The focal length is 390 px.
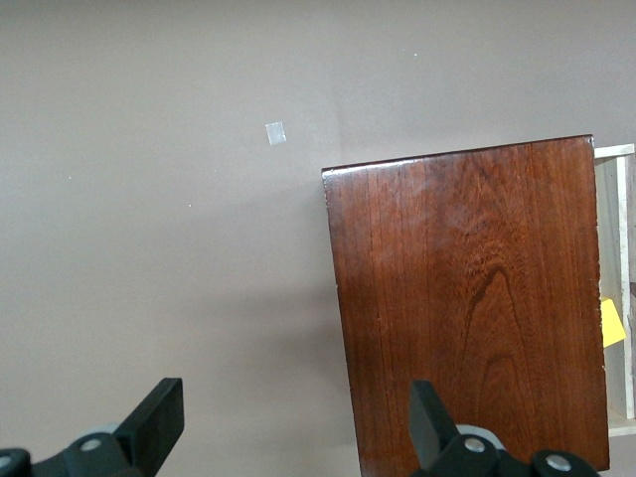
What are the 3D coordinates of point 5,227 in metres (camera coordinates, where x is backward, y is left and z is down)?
(-0.581, 0.480, -0.024)

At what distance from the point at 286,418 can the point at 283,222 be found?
0.315m

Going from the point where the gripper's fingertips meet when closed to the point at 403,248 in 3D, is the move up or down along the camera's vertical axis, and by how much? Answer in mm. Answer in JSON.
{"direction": "up", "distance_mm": 56}

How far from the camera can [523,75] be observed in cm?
55.0

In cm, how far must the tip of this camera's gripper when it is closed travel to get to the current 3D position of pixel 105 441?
7.5

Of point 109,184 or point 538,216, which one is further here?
point 109,184

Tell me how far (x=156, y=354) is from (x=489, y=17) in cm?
70.4

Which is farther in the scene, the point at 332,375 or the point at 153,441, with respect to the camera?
the point at 332,375

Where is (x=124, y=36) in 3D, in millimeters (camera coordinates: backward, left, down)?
(-547, 281, -296)

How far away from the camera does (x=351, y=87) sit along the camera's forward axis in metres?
0.553

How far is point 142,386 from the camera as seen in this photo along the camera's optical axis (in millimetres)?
608

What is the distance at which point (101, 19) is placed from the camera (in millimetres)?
545

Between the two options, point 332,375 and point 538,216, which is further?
point 332,375

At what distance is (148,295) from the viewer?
592 millimetres

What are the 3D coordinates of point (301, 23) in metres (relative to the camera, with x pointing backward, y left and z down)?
(-0.543, 0.028, -0.312)

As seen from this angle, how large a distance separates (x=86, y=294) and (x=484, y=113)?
2.160 feet

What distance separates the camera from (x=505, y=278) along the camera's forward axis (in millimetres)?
369

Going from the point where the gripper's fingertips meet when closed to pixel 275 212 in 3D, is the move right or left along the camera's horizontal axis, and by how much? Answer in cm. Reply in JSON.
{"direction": "left", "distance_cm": 5.7}

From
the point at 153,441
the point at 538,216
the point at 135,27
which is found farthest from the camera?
the point at 135,27

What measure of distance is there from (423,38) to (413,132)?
0.132 m

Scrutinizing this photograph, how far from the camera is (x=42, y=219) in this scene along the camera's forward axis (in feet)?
1.900

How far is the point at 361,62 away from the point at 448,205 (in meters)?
0.298

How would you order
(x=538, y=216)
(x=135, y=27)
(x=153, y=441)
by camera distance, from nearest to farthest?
(x=153, y=441)
(x=538, y=216)
(x=135, y=27)

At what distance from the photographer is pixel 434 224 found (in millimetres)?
363

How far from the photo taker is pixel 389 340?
375mm

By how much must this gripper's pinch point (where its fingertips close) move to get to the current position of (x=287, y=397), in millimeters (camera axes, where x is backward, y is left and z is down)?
(-445, 43, 182)

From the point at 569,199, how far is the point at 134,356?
622 millimetres
